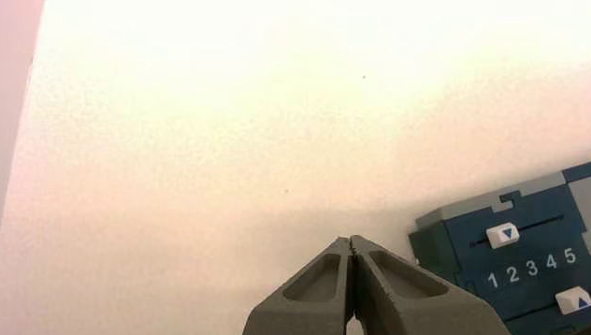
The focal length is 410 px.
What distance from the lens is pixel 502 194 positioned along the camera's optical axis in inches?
11.32

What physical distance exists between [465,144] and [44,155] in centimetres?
40.6

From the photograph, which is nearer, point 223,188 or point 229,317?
point 229,317

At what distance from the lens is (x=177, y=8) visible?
1.438 ft

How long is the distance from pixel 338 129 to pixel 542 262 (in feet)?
0.686

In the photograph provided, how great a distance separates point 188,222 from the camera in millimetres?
380

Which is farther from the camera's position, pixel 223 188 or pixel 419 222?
pixel 223 188

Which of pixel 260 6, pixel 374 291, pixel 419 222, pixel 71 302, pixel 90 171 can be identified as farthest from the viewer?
pixel 260 6

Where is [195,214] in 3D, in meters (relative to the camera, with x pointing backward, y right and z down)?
(-0.381, -0.092, 0.044)

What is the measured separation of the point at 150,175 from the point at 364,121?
21.2 cm

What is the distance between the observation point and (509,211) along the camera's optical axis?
0.283m

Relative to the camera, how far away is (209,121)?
1.327ft

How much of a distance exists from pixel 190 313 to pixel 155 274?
0.047m

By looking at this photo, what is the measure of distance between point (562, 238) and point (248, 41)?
1.098 feet

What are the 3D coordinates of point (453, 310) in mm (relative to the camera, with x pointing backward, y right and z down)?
(-78, 32, 29)

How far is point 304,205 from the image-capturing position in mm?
379

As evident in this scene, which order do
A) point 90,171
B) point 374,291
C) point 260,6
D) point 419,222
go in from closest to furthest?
point 374,291 < point 419,222 < point 90,171 < point 260,6

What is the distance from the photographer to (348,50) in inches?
16.44

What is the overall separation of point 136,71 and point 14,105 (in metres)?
0.122

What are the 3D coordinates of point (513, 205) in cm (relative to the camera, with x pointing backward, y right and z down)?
(-28.4, 16.0, 2.8)

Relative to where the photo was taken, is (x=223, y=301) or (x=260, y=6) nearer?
(x=223, y=301)

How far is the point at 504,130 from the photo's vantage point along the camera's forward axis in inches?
15.28

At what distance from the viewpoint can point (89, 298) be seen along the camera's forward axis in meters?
0.366
